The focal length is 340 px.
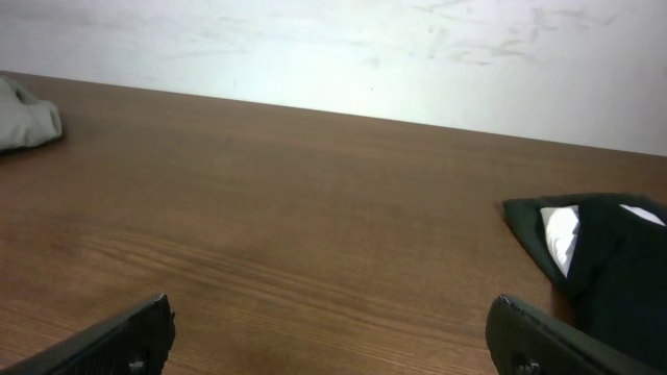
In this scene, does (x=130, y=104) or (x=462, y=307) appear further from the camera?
(x=130, y=104)

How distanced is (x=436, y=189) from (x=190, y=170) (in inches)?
13.04

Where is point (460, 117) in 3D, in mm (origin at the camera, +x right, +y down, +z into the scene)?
(226, -120, 588)

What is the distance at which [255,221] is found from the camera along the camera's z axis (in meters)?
0.377

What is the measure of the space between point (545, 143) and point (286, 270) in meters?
0.496

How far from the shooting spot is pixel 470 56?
1.751 ft

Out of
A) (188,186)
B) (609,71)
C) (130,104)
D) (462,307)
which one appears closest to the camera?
(462,307)

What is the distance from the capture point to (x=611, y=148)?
55.8cm

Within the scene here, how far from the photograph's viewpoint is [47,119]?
0.480m

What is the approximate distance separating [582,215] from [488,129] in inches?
10.37

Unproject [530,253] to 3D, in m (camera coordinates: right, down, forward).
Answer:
(0.207, 0.070, 0.347)

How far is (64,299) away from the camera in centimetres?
28.6

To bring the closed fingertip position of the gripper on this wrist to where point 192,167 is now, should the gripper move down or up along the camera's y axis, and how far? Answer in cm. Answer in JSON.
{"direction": "up", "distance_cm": 6.1}

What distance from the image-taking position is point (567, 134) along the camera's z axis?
56.3 cm

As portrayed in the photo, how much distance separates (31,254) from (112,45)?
510 millimetres

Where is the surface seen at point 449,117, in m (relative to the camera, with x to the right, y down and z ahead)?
(0.209, -0.121, 0.593)

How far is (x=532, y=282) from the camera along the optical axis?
0.318 metres

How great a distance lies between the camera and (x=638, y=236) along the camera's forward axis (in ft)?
1.106

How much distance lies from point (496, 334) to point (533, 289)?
10.63 inches

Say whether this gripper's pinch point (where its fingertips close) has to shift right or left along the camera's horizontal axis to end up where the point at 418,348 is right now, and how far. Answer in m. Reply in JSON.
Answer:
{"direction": "right", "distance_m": 0.068}

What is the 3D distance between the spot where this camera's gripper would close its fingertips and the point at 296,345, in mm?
188

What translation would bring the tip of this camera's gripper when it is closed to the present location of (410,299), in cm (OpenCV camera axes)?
(7.1, 6.5, 20.4)

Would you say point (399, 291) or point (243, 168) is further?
point (243, 168)

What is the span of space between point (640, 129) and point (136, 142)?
0.794 meters

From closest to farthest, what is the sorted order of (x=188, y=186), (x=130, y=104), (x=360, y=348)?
(x=360, y=348), (x=188, y=186), (x=130, y=104)

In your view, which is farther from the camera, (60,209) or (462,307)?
(60,209)

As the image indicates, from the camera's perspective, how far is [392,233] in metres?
0.368
